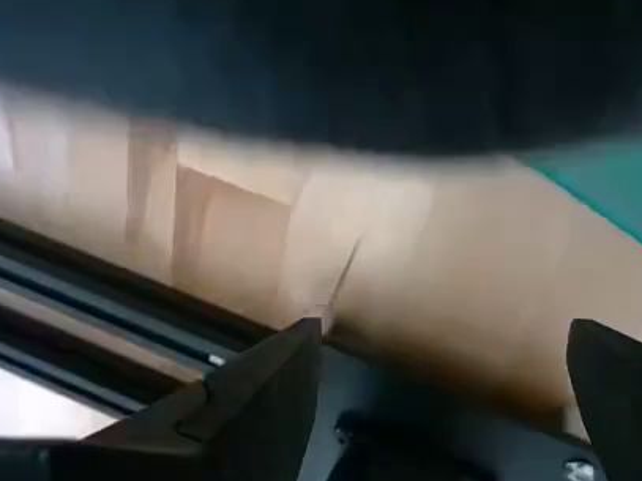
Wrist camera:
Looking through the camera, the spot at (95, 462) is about 4.3 centimeters away.
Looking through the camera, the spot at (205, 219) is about 19.5 centimeters away.
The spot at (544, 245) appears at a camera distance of 15.1 centimeters.
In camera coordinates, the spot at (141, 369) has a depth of 21.9 centimeters.
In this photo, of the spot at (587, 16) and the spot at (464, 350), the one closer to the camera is the spot at (587, 16).
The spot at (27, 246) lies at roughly 22.1 centimeters from the camera.
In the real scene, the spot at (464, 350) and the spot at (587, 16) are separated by 11.2 centimeters, point to point.
